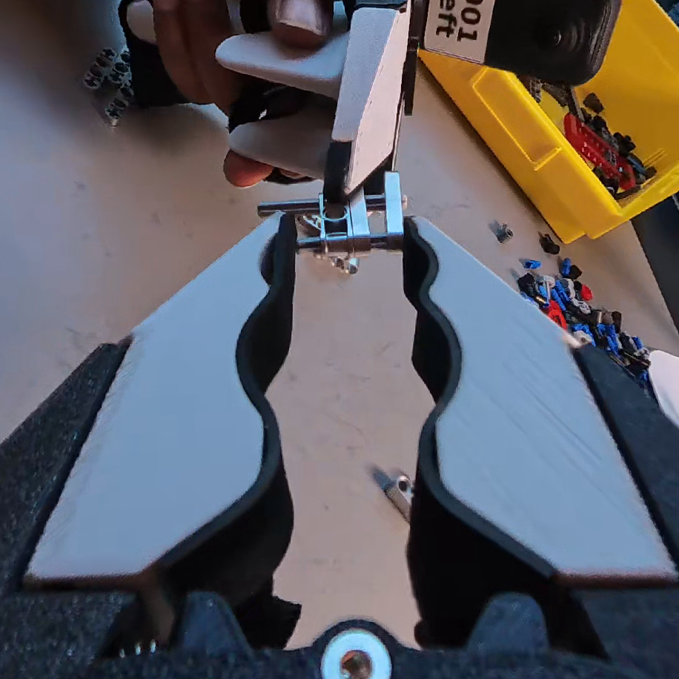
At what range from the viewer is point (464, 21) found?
253mm

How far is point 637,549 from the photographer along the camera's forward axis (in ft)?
0.22

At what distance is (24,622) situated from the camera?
63 millimetres

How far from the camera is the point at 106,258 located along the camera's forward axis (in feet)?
0.73

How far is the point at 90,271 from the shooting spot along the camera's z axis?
21.8cm

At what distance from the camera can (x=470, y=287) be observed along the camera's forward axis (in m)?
0.11

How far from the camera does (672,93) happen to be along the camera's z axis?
0.56m
